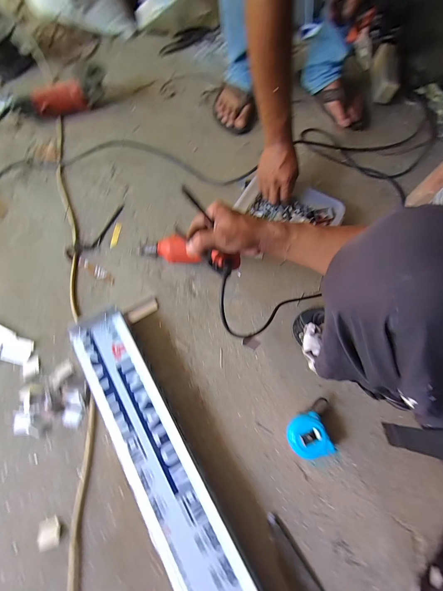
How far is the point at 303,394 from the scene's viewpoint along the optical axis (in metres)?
0.50

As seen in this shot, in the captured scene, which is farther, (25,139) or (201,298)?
(25,139)

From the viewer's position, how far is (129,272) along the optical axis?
59.8 cm

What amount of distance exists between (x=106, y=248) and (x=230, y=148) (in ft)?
1.47

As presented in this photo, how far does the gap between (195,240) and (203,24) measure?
1.01 m

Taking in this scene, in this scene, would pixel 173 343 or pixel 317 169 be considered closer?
pixel 173 343

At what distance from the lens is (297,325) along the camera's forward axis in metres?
0.53

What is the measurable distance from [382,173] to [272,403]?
2.216 feet

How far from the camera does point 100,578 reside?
1.339 ft

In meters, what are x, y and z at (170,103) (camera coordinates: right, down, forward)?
(-0.158, -0.598, 0.812)

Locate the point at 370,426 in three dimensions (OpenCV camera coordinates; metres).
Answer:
(0.274, 0.241, 0.481)

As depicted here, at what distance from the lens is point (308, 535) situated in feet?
1.40

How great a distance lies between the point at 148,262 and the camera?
600mm

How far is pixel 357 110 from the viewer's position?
30.56 inches

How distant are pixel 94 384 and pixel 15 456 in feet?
0.62

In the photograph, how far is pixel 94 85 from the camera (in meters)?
0.71

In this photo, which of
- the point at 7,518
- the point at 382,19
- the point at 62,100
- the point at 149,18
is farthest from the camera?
the point at 382,19

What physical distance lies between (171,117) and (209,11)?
44.5 centimetres

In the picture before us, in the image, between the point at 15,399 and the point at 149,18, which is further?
the point at 149,18

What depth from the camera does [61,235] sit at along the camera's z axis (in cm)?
63.4

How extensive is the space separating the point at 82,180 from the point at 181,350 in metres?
0.50

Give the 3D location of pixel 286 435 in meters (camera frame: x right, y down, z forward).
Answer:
(0.116, 0.251, 0.470)

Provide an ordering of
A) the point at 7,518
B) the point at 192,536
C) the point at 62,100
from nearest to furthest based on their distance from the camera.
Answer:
the point at 192,536 < the point at 7,518 < the point at 62,100
